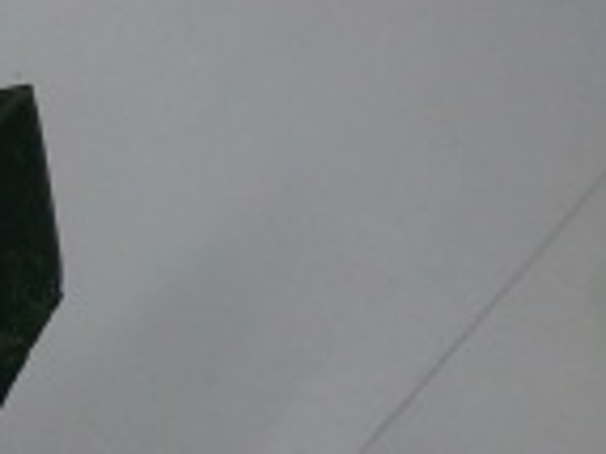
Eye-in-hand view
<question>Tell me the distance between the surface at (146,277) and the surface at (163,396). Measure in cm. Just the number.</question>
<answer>3.5</answer>
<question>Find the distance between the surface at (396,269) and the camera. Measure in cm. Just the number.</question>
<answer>26.5</answer>
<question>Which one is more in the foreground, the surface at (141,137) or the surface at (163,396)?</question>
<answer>surface at (163,396)</answer>
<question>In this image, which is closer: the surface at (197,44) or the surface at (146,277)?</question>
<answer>surface at (146,277)</answer>
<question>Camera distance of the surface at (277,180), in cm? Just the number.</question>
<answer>27.7</answer>
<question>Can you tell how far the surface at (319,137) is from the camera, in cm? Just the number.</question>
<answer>29.0</answer>
